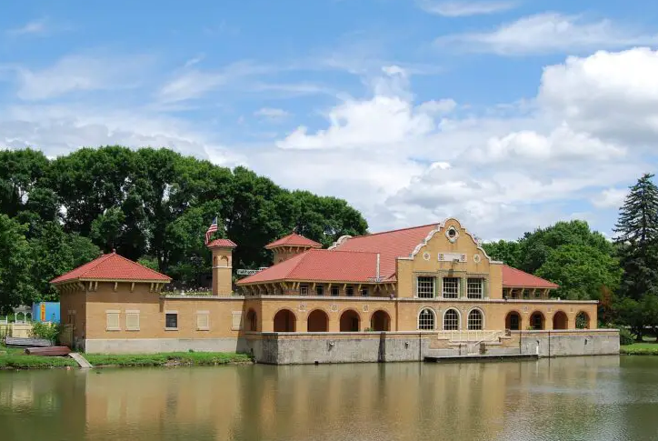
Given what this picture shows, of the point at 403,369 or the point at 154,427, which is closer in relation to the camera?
the point at 154,427

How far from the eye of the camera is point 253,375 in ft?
133

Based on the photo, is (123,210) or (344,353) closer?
(344,353)

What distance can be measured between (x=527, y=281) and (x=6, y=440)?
4670 cm

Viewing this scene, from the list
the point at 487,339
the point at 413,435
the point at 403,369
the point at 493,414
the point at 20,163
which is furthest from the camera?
the point at 20,163

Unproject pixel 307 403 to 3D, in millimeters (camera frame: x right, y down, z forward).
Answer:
(-799, 6834, 30459)

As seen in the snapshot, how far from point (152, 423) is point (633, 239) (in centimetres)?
5355

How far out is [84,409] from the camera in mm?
28382

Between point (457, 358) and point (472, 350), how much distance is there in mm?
2022

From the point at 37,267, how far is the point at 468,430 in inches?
1707

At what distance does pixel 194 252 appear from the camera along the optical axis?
74.2 metres

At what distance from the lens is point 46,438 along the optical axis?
2338cm

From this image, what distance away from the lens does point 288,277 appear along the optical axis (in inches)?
2040

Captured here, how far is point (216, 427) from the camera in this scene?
2516cm

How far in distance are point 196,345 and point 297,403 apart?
19.3m

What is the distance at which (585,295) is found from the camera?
68962 millimetres

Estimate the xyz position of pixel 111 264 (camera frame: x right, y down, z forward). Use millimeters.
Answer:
(-12630, 2532, 47298)

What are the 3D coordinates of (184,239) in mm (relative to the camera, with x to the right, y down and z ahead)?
(-12456, 1642, 70054)

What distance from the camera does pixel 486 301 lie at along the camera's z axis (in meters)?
55.2

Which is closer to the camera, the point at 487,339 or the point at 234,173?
the point at 487,339

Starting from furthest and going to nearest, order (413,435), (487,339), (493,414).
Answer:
(487,339) > (493,414) > (413,435)

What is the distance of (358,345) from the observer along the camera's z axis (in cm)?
4811

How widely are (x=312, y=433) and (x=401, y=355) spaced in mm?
25198
